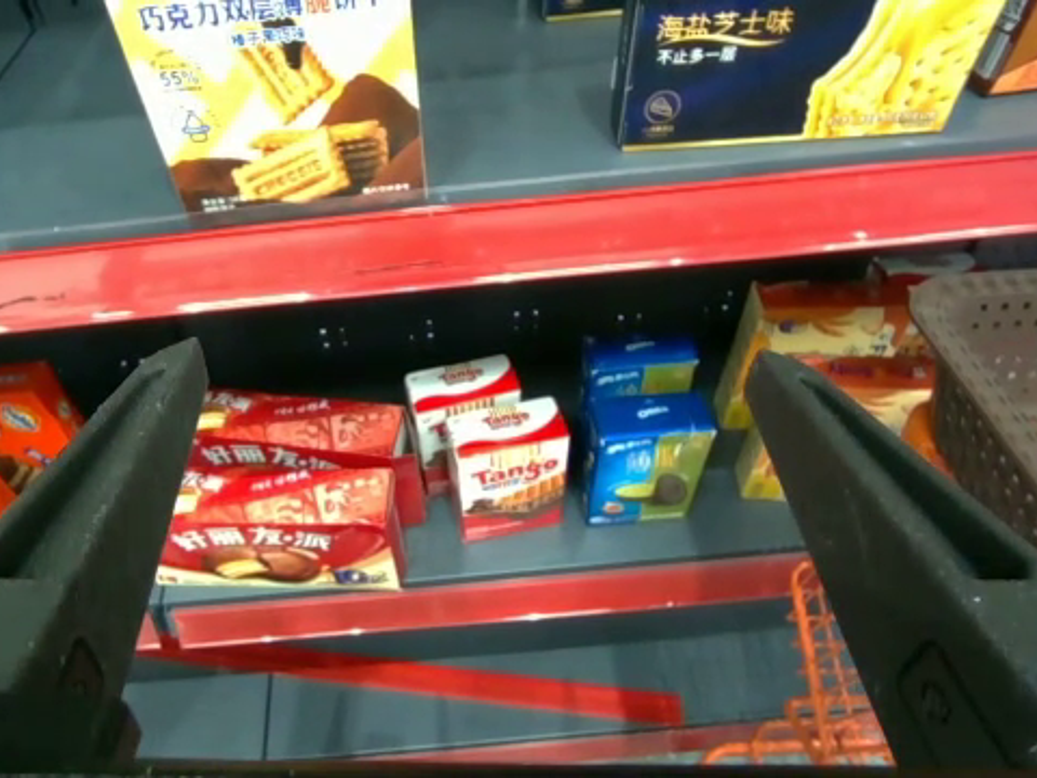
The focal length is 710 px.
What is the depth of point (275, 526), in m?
0.562
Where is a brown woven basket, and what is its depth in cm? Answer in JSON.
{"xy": [1022, 327], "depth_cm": 38.1}
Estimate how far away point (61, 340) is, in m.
0.737
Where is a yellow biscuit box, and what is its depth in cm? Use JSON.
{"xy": [277, 87], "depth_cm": 28.2}
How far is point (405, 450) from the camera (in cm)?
62.5
